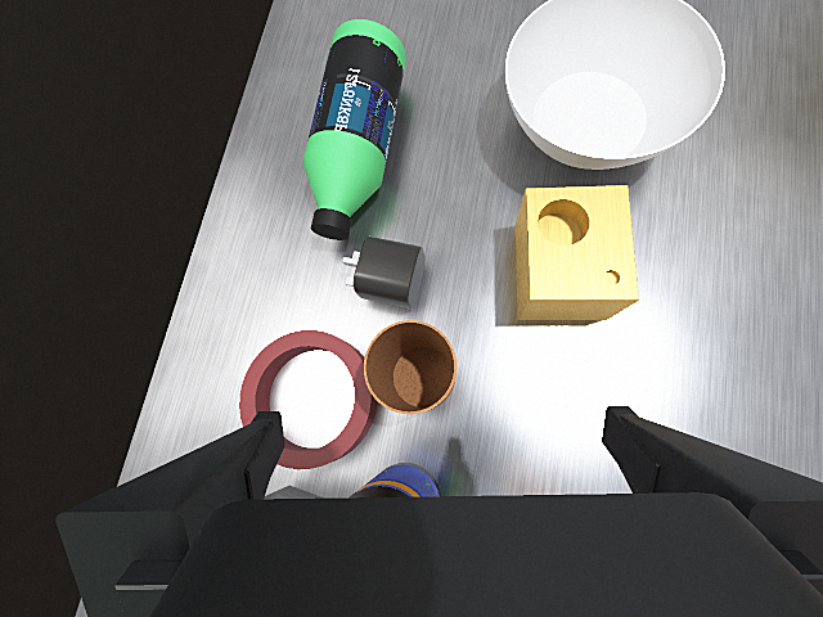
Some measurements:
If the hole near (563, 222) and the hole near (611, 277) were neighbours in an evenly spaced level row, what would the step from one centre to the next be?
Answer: 5 centimeters
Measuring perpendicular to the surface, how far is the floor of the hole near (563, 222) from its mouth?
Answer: 2 centimeters
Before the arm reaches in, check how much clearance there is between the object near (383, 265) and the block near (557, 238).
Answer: 7 centimeters
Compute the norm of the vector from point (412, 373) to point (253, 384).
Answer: 12 centimeters
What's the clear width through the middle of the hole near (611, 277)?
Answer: 1 centimeter
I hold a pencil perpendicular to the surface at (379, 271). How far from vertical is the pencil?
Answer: 2°
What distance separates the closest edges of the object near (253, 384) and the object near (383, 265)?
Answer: 4 centimeters
